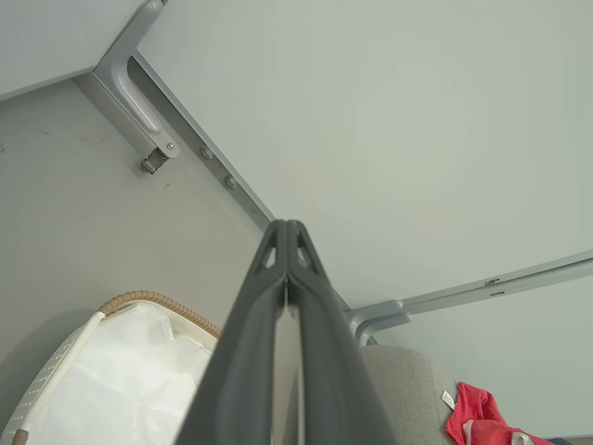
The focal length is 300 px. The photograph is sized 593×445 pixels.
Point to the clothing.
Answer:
(477, 416)

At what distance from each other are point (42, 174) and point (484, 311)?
1076 mm

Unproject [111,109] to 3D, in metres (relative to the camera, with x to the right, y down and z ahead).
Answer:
(-0.376, -0.232, 0.579)

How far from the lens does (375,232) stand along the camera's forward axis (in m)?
0.774

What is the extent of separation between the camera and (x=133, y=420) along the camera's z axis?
0.387m

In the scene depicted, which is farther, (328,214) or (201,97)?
(328,214)

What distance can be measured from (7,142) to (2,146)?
1.2cm

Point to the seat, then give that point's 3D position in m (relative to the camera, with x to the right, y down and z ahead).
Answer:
[406, 389], at (0.211, 0.321, 0.596)

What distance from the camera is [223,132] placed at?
2.209ft

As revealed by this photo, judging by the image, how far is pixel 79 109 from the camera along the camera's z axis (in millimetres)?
523

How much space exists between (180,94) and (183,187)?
20.3cm

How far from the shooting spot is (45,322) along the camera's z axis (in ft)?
1.253

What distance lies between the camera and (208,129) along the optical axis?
67.6 cm

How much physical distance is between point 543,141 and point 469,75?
0.195 m

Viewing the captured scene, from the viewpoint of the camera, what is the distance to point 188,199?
2.219 feet

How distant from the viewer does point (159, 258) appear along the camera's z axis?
1.845 ft

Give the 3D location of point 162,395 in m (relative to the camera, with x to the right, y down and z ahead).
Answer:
(-0.196, 0.254, 0.432)

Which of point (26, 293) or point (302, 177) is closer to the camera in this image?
point (26, 293)

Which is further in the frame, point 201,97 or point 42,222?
point 201,97
